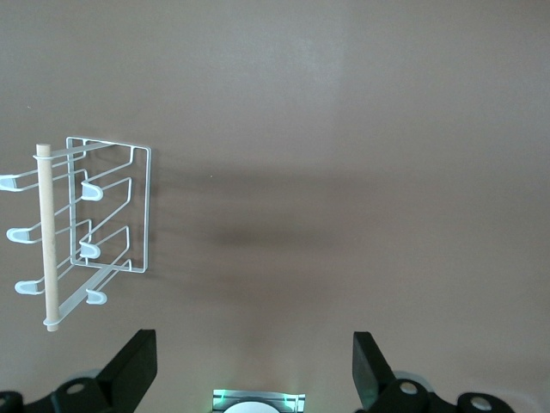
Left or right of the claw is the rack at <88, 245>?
left
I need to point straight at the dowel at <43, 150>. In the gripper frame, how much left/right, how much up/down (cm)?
25.9 cm left, 11.2 cm up
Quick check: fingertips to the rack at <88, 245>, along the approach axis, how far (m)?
roughly 0.264 m
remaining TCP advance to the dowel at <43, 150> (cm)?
roughly 22.5 cm
